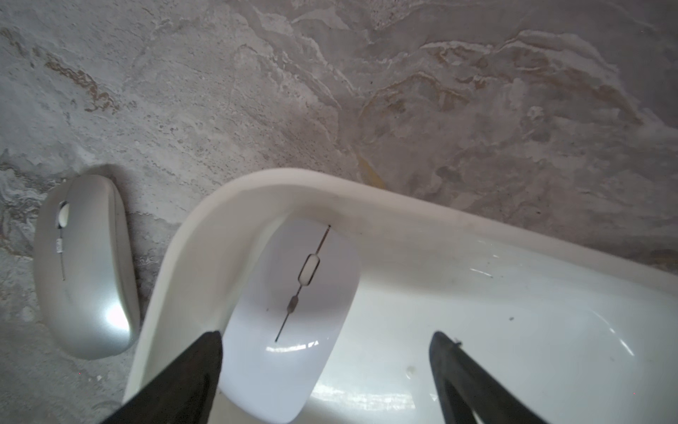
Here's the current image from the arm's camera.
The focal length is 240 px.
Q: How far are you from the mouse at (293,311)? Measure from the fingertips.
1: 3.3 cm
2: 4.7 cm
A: 1
